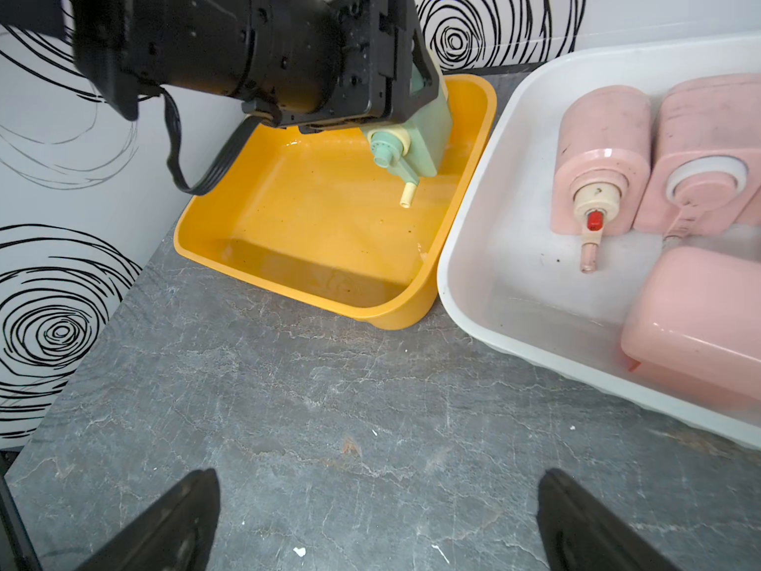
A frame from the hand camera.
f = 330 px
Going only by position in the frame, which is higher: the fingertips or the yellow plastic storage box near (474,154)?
the yellow plastic storage box near (474,154)
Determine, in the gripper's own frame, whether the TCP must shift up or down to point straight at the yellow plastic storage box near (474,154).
up
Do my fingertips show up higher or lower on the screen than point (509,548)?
higher
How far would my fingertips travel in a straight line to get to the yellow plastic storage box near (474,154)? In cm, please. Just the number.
25.1
